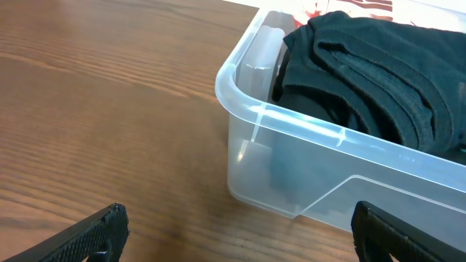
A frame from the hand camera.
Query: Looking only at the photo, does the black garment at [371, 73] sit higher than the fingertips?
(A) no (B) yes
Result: (B) yes
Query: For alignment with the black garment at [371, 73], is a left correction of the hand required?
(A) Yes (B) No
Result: (B) No
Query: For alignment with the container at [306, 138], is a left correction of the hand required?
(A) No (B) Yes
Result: (A) No
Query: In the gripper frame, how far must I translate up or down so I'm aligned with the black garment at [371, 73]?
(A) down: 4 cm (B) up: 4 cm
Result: (B) up: 4 cm
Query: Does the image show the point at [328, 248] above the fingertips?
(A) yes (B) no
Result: (B) no
